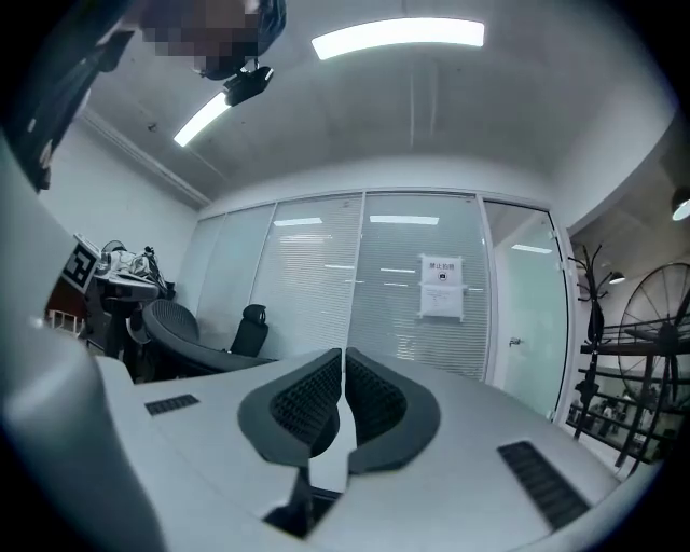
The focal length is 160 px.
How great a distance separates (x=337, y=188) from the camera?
1538 millimetres

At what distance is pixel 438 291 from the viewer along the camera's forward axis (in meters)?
1.085

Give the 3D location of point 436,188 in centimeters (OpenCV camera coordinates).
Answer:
(78.7, -75.6, 125.0)

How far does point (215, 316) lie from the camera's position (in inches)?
60.10

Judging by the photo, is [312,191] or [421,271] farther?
[312,191]

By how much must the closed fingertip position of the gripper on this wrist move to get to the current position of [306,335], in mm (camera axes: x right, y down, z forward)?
(-322, 454, 1135)

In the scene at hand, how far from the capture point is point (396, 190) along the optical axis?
4.422 feet

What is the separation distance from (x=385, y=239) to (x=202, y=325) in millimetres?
2298

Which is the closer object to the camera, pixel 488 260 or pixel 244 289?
pixel 488 260

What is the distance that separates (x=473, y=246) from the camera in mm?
1081

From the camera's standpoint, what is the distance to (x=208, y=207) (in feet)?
7.358

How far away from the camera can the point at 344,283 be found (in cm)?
128.7

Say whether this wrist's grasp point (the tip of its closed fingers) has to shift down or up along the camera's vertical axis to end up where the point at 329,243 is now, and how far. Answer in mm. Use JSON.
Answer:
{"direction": "up", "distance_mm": 318}

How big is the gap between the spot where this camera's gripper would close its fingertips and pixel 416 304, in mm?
1131

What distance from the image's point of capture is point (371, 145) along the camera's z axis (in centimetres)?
160.1

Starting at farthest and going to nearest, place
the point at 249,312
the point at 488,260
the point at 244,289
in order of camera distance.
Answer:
the point at 244,289
the point at 249,312
the point at 488,260

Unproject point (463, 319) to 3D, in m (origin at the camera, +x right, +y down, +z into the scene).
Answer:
(0.816, 0.330, 0.988)

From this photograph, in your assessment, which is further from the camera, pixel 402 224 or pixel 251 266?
pixel 251 266

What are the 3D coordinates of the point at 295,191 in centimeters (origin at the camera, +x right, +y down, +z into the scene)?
(-58.8, -93.1, 169.4)

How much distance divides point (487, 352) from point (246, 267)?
2.278m

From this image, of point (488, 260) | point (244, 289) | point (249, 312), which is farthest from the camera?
point (244, 289)

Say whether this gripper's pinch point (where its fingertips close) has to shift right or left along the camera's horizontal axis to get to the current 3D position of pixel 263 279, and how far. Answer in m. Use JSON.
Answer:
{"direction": "left", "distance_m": 0.815}

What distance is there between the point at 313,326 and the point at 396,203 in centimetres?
126.3

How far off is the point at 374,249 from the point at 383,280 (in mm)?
266

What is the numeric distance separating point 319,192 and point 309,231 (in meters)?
0.450

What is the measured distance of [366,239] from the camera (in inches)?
52.43

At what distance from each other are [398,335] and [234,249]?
1.962 metres
